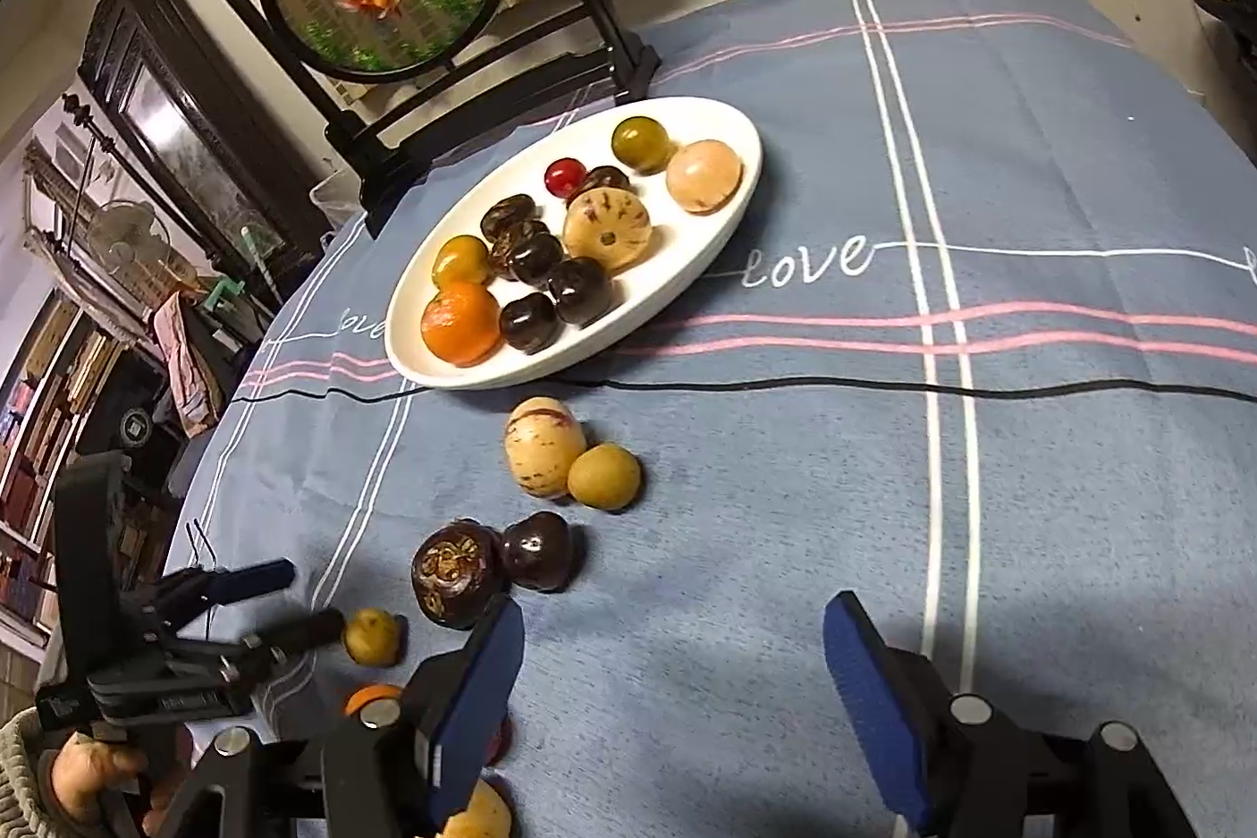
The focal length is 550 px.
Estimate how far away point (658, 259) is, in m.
0.27
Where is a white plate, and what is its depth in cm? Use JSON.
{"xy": [671, 271], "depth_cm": 22.3}
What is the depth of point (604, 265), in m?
0.27
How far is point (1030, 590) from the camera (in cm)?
13.8
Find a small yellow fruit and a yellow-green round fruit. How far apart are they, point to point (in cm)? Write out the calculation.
Small yellow fruit: at (373, 634), depth ~ 21.4 cm
Yellow-green round fruit: at (606, 472), depth ~ 20.7 cm
Offset in the image plane ~ 13.4 cm
Depth offset = 21.4 - 20.7 = 0.7 cm
Total distance = sqrt(offset in the image plane**2 + depth offset**2) = sqrt(13.4**2 + 0.7**2) = 13.4 cm
